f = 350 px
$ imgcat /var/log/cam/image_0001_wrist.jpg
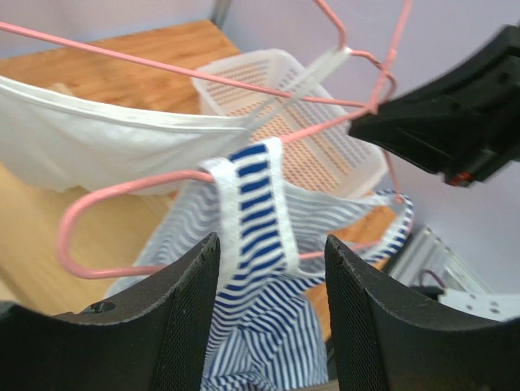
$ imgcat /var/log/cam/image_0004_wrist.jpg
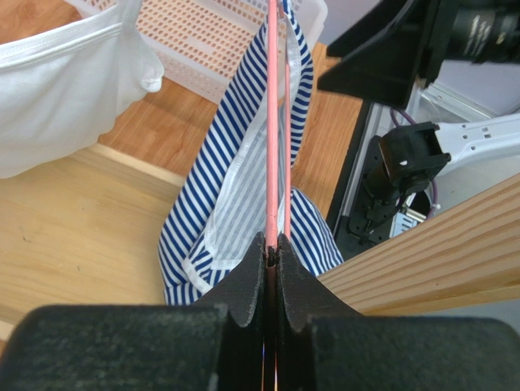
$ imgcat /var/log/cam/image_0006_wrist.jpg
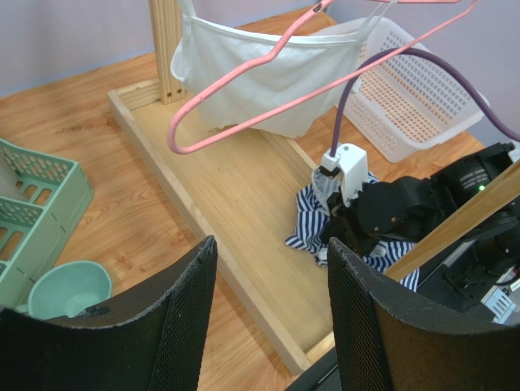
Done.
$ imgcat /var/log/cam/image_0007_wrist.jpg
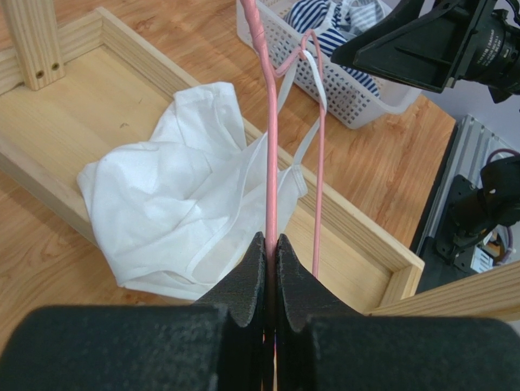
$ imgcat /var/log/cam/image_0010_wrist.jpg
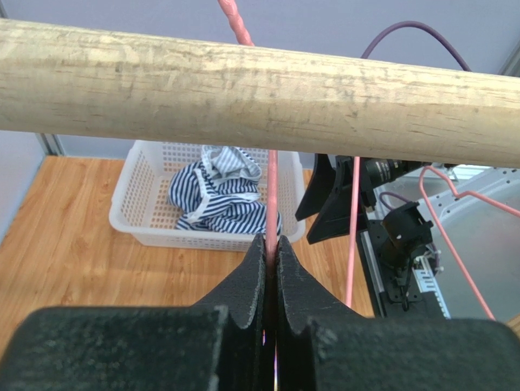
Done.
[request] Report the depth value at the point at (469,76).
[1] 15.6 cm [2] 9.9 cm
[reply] 2
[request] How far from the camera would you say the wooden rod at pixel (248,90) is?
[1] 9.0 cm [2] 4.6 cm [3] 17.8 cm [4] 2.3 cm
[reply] 1
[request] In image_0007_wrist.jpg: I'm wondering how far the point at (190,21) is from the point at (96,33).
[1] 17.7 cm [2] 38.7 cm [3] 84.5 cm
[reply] 1
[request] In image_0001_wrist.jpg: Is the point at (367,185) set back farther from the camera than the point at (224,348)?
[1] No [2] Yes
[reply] 2
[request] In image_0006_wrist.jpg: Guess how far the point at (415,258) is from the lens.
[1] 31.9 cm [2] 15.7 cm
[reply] 1
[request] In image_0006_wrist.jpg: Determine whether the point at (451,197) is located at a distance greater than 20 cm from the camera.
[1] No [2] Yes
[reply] 2
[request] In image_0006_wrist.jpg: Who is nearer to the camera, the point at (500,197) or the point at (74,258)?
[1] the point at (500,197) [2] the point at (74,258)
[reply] 1
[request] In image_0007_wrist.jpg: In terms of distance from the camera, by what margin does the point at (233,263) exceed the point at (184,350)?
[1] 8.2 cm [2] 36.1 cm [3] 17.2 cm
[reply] 2
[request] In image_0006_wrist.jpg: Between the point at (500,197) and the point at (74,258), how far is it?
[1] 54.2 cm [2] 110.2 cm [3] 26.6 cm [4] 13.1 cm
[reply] 1
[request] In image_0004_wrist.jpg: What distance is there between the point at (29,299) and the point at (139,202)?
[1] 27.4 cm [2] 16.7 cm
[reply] 2
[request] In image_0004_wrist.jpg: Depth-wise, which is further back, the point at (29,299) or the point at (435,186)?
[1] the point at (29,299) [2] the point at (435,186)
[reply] 2
